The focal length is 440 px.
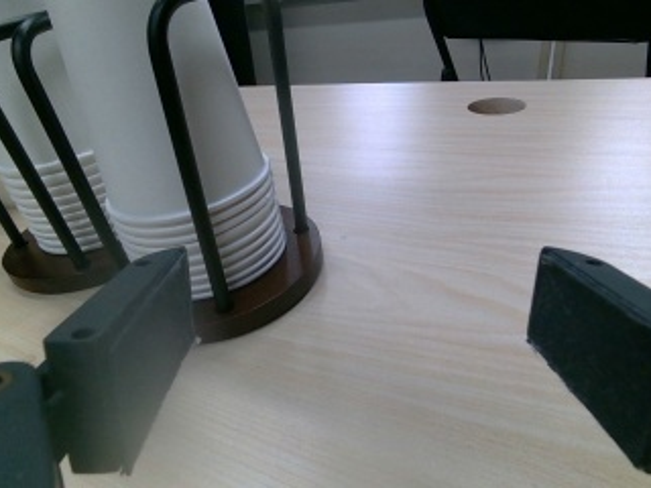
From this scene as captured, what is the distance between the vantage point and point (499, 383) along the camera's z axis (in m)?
0.155

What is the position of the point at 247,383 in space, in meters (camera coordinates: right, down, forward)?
(-0.030, 0.053, 0.170)

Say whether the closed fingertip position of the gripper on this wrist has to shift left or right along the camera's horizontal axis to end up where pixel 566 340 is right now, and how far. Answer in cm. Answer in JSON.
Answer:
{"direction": "right", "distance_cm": 3.9}

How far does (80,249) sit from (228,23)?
4.492ft

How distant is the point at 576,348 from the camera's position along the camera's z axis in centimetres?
8.4

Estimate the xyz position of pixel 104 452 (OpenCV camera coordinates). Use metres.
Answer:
(-0.034, 0.032, 0.068)

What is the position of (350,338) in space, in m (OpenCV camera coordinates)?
(0.010, 0.039, 0.182)

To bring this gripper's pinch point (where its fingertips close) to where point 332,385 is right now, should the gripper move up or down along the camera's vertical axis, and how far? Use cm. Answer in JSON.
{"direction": "down", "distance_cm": 4.6}

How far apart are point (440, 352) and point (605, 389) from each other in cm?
9.5

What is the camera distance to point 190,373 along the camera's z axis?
0.177 m

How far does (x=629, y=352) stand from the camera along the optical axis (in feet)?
0.231

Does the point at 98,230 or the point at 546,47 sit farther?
the point at 546,47

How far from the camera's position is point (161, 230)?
0.577ft

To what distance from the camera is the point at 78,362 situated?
0.063 metres

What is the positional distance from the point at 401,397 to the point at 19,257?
235 mm

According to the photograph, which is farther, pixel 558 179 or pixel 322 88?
pixel 322 88

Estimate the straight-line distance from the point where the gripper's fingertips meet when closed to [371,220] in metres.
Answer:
0.148

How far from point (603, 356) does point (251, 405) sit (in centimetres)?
11.9

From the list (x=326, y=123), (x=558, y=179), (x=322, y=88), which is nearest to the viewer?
(x=558, y=179)

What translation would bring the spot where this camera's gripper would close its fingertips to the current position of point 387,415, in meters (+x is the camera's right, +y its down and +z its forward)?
(0.013, 0.052, 0.038)

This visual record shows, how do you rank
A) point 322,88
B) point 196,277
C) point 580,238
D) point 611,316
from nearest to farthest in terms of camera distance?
point 611,316
point 196,277
point 580,238
point 322,88

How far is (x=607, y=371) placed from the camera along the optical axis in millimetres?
75

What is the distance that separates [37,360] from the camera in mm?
195

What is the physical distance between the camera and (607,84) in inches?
15.90

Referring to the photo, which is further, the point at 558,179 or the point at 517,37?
the point at 517,37

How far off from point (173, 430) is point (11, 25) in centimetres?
17.7

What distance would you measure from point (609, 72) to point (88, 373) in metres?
1.598
